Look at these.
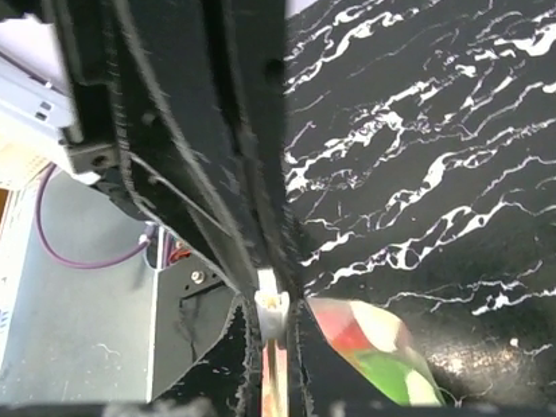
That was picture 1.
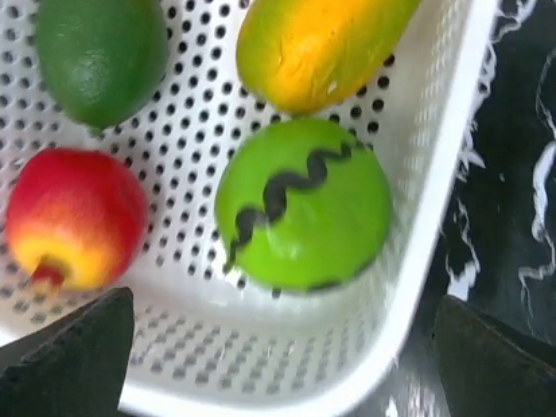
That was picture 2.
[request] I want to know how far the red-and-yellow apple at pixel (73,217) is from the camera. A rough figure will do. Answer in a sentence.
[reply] The camera is separated from the red-and-yellow apple at pixel (73,217) by 25 cm.
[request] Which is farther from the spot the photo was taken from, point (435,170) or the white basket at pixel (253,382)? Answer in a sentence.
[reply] Comparing point (435,170) with the white basket at pixel (253,382), the object at greater depth is the white basket at pixel (253,382).
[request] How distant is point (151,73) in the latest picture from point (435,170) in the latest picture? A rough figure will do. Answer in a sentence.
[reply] Point (435,170) in the latest picture and point (151,73) in the latest picture sit about 16 cm from each other.
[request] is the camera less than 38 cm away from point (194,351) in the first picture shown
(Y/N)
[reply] N
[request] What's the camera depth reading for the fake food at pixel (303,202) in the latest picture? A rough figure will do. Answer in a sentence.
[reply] From the look of it, the fake food at pixel (303,202) in the latest picture is 22 cm from the camera.
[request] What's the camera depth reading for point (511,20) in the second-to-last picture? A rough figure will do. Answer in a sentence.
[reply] From where the picture was taken, point (511,20) in the second-to-last picture is about 47 cm away.
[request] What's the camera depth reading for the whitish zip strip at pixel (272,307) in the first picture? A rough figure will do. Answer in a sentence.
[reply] The camera is separated from the whitish zip strip at pixel (272,307) in the first picture by 13 cm.
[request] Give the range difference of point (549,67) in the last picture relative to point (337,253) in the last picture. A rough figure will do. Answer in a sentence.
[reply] The additional distance from the camera to point (549,67) in the last picture, beyond point (337,253) in the last picture, is 4 cm.
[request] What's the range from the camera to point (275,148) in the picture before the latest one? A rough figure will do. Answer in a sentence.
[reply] The estimated depth of point (275,148) in the picture before the latest one from the camera is 16 cm.
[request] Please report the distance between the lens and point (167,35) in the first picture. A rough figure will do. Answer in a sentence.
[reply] From the lens, point (167,35) in the first picture is about 14 cm away.
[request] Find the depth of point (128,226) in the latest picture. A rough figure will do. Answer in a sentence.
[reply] In camera coordinates, point (128,226) in the latest picture has a depth of 27 cm.
